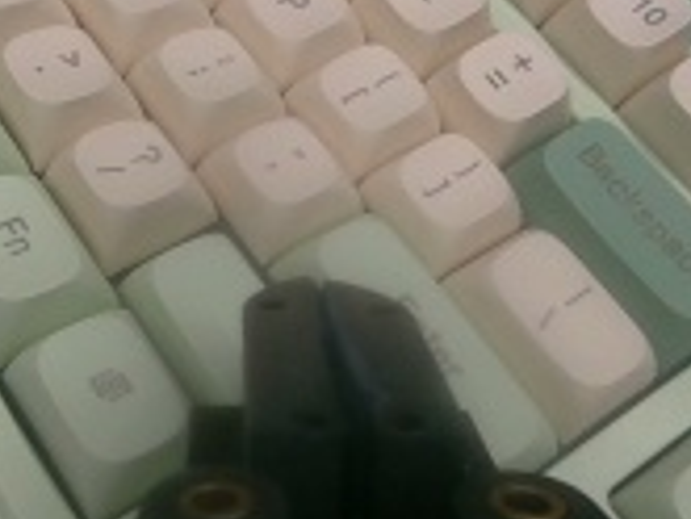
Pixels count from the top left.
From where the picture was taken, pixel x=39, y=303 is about 10.6 centimetres away.
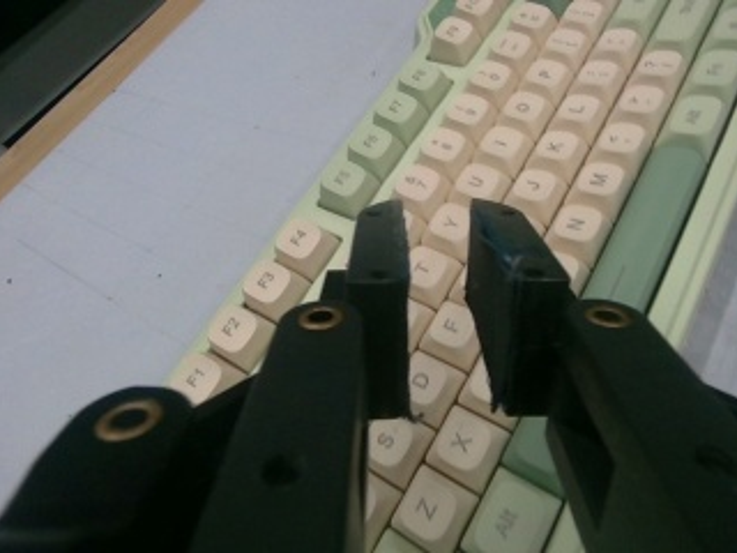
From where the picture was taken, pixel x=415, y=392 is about 14.2 centimetres away.
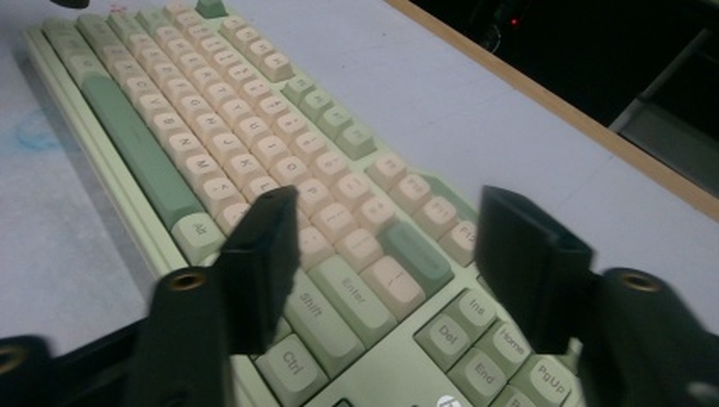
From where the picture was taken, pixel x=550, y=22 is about 160.3 centimetres away.
